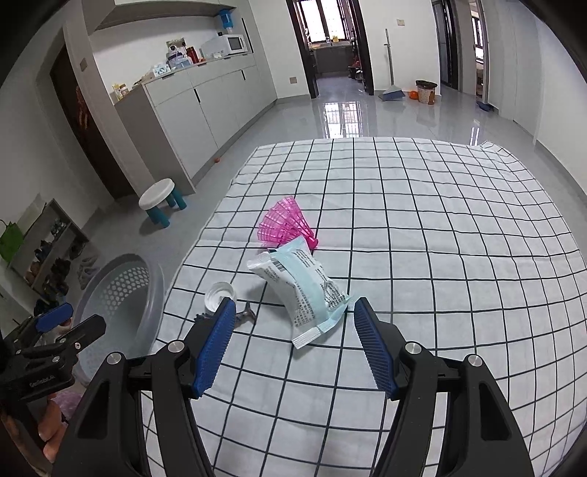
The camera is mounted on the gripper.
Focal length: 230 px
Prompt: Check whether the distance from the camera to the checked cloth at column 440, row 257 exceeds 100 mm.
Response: Yes

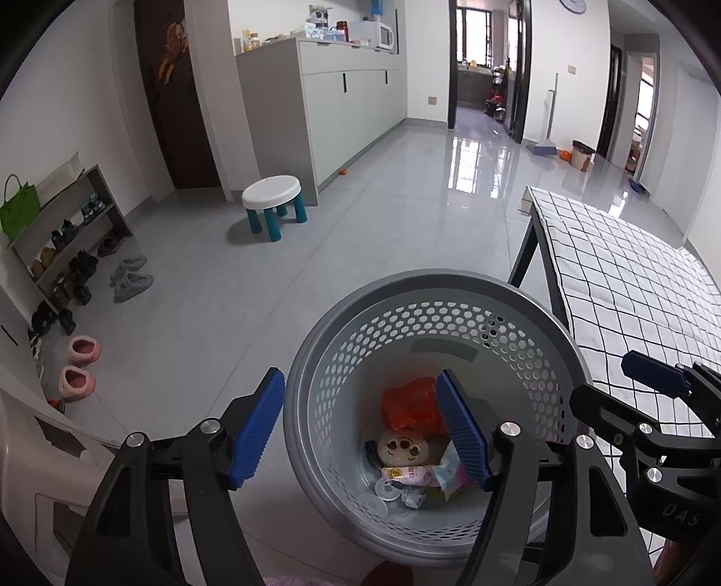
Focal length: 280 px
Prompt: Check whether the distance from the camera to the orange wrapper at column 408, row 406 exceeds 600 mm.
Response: No

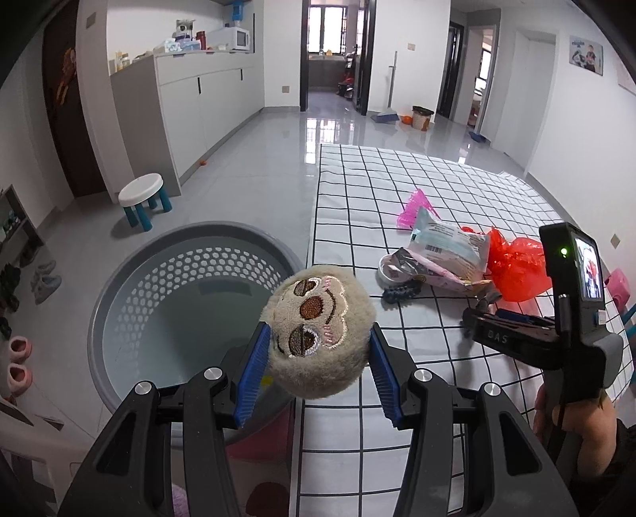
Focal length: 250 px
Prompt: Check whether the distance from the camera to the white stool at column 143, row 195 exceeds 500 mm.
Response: Yes

